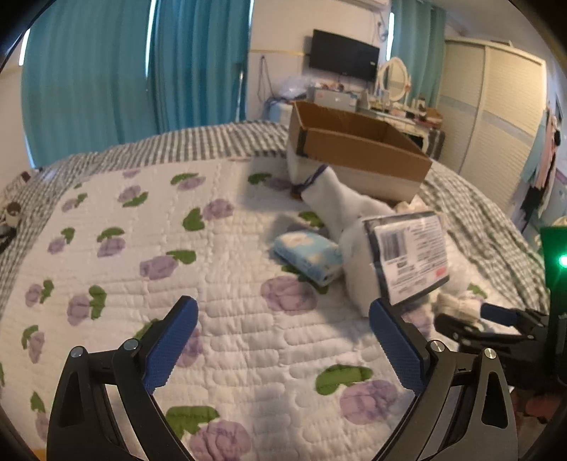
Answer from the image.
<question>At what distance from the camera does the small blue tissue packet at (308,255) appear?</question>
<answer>I'd estimate 20.5 cm.</answer>
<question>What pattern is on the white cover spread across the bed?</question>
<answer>Purple flowers with green leaves</answer>
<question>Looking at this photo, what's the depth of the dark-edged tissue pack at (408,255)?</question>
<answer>The camera is 17.0 cm from the dark-edged tissue pack at (408,255).</answer>
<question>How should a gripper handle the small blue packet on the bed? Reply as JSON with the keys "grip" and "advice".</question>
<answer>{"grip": "gentle", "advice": "Close the jaws softly on opposite sides and lift without crushing the soft packet."}</answer>
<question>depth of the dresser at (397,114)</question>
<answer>I'd say 168.1 cm.</answer>
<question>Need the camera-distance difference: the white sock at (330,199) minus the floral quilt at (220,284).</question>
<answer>3.8 cm behind.</answer>
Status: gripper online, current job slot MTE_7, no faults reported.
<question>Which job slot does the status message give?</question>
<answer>The status message gives the job slot as MTE_7.</answer>
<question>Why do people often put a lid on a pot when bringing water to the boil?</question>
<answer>A lid keeps heat and steam in, so the water boils sooner.</answer>
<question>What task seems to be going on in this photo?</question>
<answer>A robot or hand-held gripper seems to be picking up or sorting items lying on a bed.</answer>
